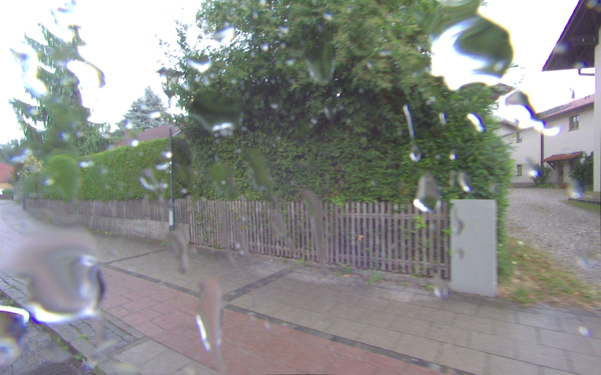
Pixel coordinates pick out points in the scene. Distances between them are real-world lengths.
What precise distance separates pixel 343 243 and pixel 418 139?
7.42 ft

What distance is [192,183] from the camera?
7.22 meters

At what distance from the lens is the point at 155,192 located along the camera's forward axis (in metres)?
8.17

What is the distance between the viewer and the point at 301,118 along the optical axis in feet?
17.5

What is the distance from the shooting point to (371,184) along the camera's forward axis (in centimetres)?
469

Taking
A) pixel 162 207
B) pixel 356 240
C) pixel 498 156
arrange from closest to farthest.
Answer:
pixel 498 156, pixel 356 240, pixel 162 207

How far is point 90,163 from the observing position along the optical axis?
1104 centimetres

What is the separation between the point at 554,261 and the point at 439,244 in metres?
2.54

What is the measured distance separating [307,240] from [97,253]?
15.9 feet

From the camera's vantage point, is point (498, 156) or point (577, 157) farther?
point (577, 157)

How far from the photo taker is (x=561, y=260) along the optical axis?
5083 millimetres

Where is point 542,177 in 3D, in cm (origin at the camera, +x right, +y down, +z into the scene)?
(2467, -158, 3138)

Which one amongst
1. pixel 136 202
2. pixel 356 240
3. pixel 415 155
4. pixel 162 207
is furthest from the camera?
pixel 136 202

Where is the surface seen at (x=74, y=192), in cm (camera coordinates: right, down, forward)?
(-890, -2, 1208)

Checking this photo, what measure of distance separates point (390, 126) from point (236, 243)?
374cm

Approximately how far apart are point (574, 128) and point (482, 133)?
34.2 meters

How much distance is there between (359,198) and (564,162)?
35101 mm

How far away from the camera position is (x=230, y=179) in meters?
6.49

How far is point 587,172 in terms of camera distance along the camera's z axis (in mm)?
22775

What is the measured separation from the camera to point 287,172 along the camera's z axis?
18.6 ft

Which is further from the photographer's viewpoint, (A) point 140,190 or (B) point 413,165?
(A) point 140,190

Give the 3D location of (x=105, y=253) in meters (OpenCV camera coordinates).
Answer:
(-4.31, 1.29, 6.78)

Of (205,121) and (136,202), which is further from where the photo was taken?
(136,202)
